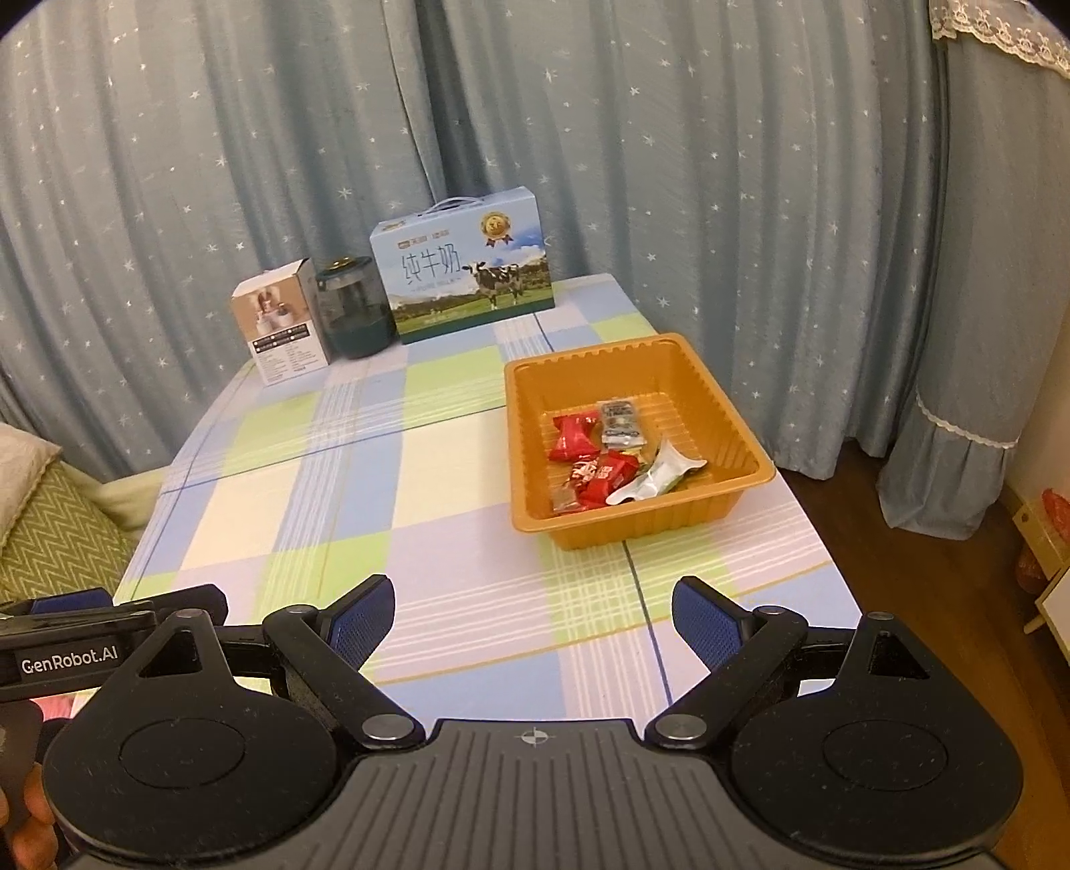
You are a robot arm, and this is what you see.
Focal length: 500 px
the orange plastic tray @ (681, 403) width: 21.5 cm.
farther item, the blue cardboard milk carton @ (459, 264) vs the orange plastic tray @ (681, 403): The blue cardboard milk carton.
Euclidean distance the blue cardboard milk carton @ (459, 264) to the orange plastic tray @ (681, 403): 44.4 cm.
